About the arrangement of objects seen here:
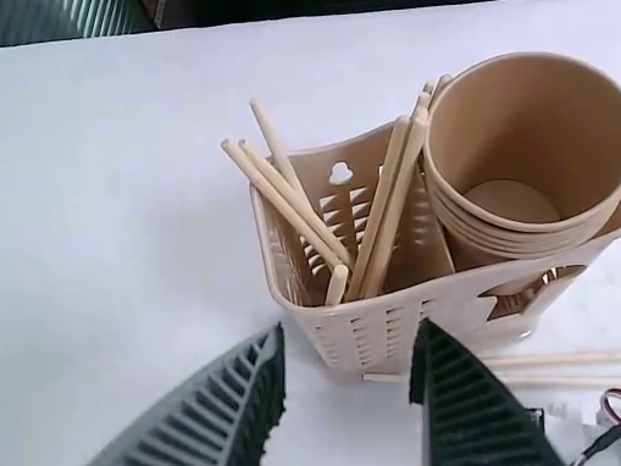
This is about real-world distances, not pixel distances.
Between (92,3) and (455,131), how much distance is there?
880mm

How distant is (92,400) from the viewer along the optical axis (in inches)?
14.24

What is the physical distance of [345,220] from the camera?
11.00 inches

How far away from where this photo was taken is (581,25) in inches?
17.03

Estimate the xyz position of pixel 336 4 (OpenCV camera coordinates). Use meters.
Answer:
(0.033, -0.295, 0.714)

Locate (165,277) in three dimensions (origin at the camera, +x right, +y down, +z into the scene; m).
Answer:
(-0.103, 0.032, 0.392)

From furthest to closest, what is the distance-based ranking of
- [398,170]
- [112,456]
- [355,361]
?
[355,361] > [398,170] > [112,456]

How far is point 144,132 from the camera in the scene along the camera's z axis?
45.0cm

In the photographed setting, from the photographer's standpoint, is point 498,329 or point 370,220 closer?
point 370,220

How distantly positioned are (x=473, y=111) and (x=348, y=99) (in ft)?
0.718

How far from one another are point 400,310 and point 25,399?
0.913ft

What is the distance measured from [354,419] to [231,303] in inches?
4.42

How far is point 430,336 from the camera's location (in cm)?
12.5

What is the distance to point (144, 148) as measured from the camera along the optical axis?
1.454ft

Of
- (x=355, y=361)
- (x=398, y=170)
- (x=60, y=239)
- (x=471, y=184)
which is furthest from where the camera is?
(x=60, y=239)

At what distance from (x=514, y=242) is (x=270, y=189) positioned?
0.097 metres

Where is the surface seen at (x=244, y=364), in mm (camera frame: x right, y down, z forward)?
(-13, 27, 112)

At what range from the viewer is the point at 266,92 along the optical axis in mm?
450

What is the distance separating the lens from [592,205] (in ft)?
0.717

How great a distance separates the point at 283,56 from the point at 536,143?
0.277m

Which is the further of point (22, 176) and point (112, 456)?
point (22, 176)

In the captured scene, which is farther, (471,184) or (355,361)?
(355,361)

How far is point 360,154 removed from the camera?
243mm
